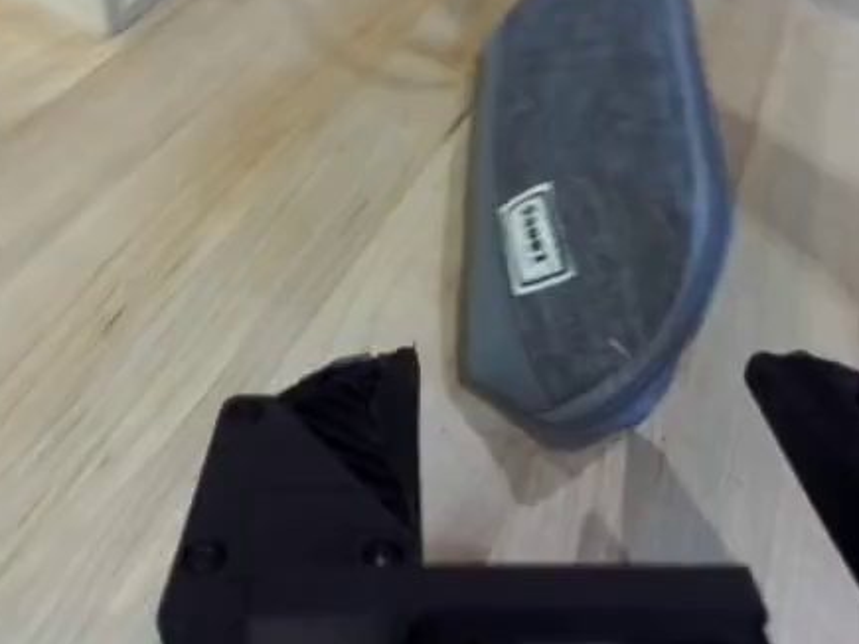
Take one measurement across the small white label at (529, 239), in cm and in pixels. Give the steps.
Real span ≈ 1.9 cm
Edge pixels: (506, 246), (561, 231)
Span in pixels = sqrt((561 - 506)^2 + (246 - 231)^2) = 57 px
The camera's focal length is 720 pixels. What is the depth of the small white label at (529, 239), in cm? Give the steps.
Distance from the camera = focal length * real span / span in pixels = 720 * 1.9 / 57 = 24.0 cm
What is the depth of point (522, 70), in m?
0.28
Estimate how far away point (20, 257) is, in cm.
24.4
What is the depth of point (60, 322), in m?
0.23
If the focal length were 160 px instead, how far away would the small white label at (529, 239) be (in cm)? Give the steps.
Distance from the camera = focal length * real span / span in pixels = 160 * 1.9 / 57 = 5.3 cm
